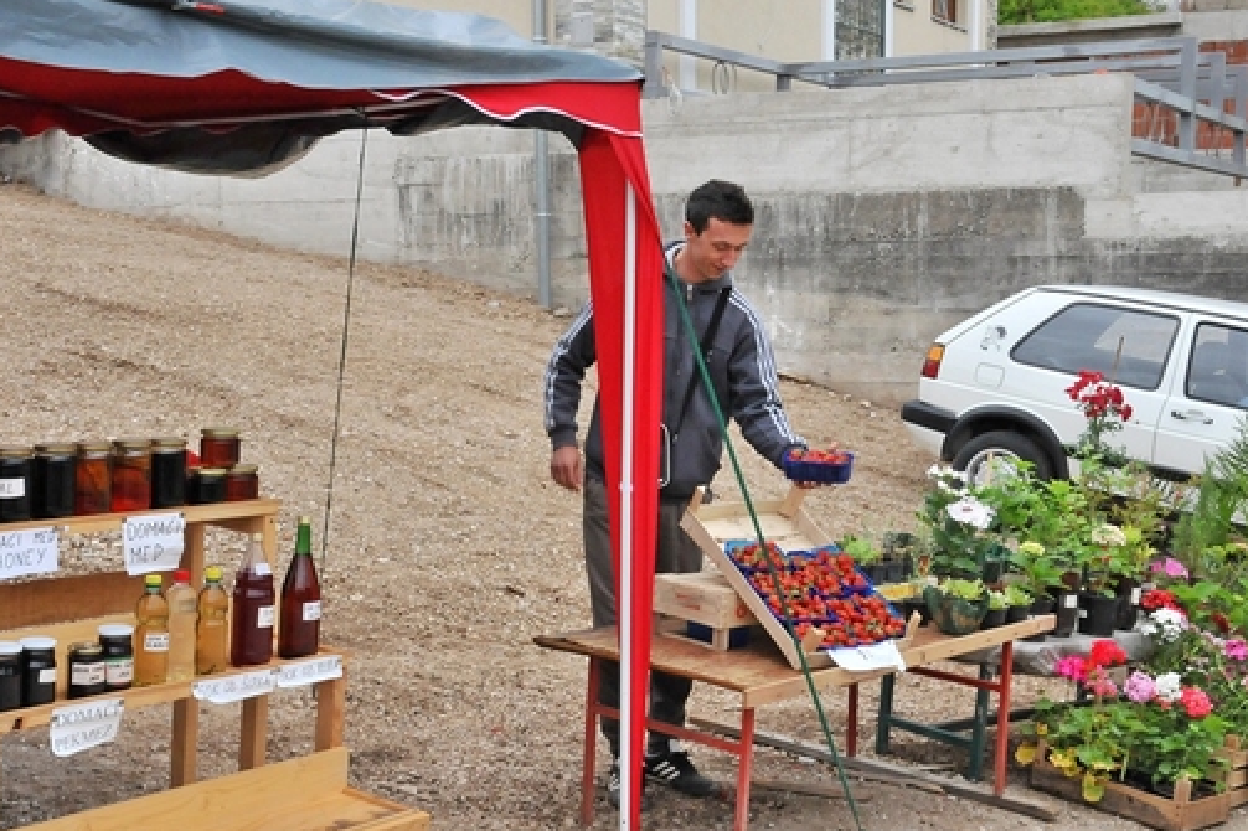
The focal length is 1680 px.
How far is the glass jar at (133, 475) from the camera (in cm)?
451.2
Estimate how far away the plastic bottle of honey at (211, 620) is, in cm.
434.8
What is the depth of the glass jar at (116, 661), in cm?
411.7
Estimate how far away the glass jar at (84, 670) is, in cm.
406.2
